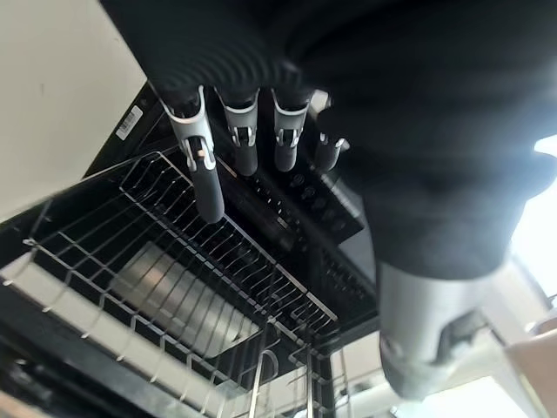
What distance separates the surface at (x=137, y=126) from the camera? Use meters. 0.388
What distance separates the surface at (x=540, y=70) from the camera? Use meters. 0.033
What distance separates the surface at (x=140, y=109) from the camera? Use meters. 0.377
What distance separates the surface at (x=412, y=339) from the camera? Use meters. 0.107
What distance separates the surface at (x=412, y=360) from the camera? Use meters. 0.115
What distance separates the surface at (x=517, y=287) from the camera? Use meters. 0.647
